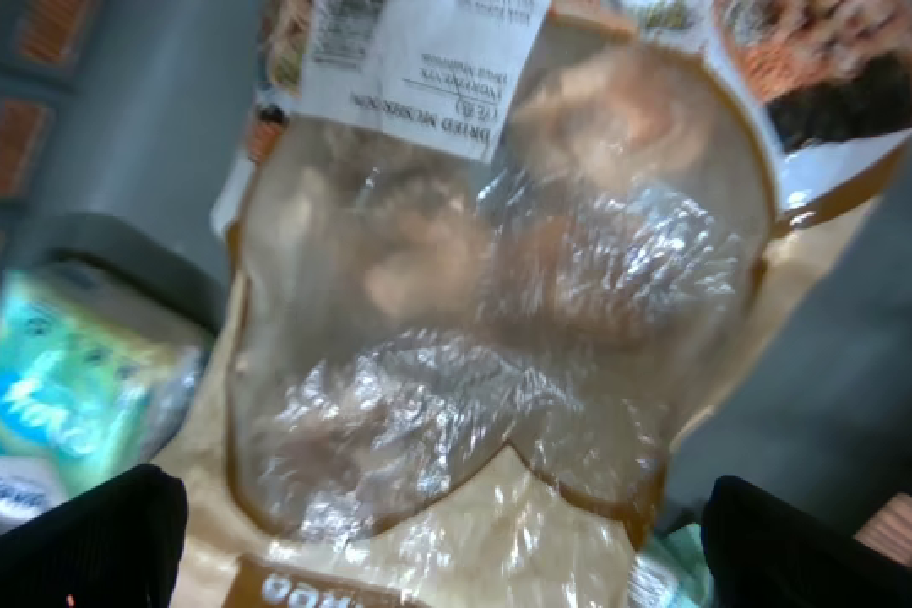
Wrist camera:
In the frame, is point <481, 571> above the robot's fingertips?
No.
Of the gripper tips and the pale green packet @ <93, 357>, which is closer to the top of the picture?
The pale green packet @ <93, 357>.
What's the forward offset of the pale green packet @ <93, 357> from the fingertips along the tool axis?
0.052 metres.
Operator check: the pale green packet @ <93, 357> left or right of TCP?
Left.
